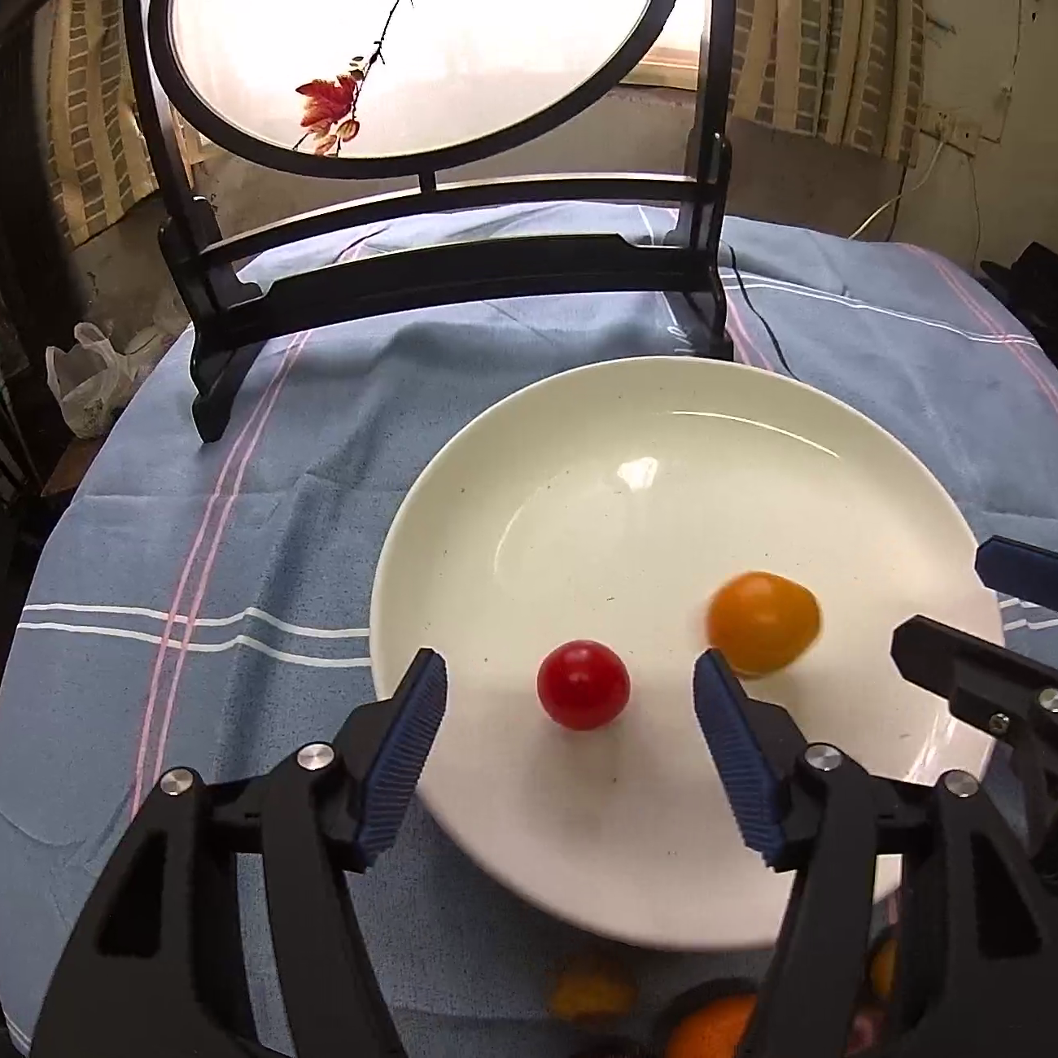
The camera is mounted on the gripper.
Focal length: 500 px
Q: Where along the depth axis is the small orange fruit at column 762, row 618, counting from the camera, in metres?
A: ~0.163 m
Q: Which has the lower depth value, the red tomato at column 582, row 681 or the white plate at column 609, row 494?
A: The red tomato
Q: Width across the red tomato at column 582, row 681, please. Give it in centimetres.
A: ~2.8 cm
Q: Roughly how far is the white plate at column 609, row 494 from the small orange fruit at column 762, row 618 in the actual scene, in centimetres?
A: ~9.3 cm
